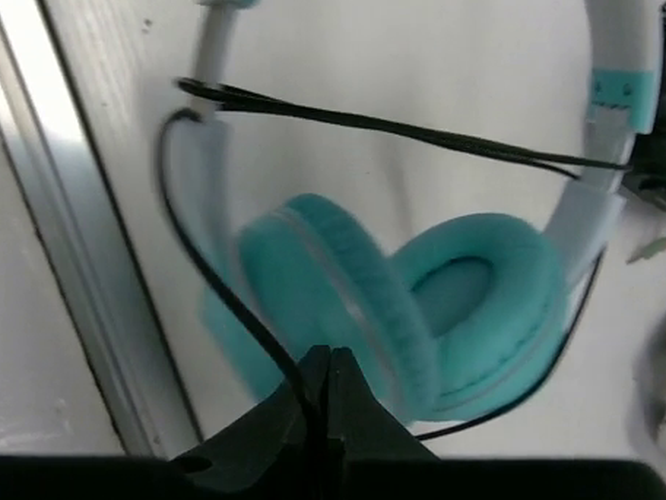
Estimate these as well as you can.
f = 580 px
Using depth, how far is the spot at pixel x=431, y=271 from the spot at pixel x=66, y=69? Roughly 216 mm
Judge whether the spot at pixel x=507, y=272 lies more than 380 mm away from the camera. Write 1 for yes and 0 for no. 0
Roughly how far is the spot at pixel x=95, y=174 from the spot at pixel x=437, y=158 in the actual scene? Roughly 213 mm
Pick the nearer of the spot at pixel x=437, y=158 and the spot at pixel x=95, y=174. The spot at pixel x=95, y=174
